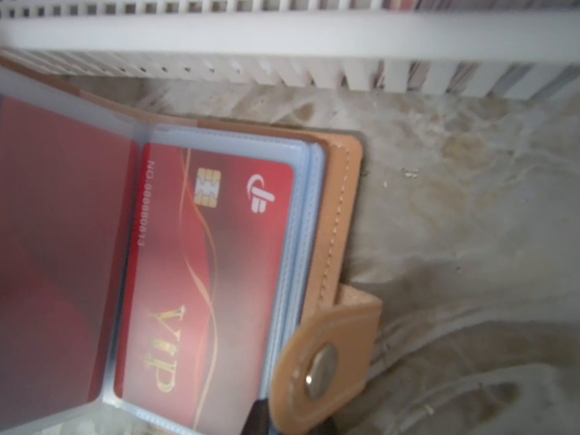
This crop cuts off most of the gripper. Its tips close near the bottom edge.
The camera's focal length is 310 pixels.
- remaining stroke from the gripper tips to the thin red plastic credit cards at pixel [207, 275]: 2.1 cm
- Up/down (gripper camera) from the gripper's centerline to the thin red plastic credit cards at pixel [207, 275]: up
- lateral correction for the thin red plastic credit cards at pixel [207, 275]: left
